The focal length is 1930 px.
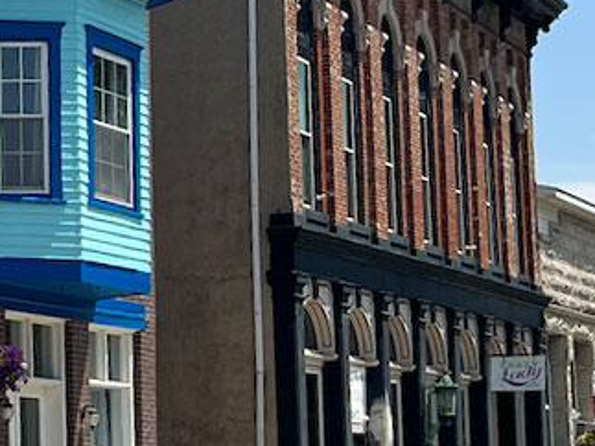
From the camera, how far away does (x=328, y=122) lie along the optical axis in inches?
1199

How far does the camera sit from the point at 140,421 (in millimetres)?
24862

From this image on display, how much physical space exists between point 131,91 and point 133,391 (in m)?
4.00

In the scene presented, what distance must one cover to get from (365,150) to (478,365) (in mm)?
6658

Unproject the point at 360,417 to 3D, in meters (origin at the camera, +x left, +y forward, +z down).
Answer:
(-1.01, 31.31, 3.14)

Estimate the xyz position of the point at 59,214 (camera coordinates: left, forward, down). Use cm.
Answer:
(271, 2190, -9)

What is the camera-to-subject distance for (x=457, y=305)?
3587 centimetres

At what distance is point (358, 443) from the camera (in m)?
31.6

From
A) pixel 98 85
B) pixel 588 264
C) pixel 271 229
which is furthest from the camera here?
pixel 588 264

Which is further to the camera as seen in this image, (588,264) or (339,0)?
(588,264)

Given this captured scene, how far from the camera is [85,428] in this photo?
926 inches

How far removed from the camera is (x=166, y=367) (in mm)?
29056

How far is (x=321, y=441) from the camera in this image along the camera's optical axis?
29451 millimetres

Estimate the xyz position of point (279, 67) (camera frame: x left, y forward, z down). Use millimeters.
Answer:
(276, 28852, -2331)

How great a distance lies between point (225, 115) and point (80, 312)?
21.2 feet

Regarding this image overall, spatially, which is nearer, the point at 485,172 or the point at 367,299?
the point at 367,299

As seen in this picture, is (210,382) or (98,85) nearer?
(98,85)

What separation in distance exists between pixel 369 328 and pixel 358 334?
1.05 feet

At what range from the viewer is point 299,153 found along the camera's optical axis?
96.1ft

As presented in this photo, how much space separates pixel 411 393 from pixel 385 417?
2.16 m

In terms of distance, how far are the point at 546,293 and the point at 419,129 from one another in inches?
311

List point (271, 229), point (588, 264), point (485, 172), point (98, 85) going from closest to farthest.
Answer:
point (98, 85) → point (271, 229) → point (485, 172) → point (588, 264)

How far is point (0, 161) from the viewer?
2192 centimetres
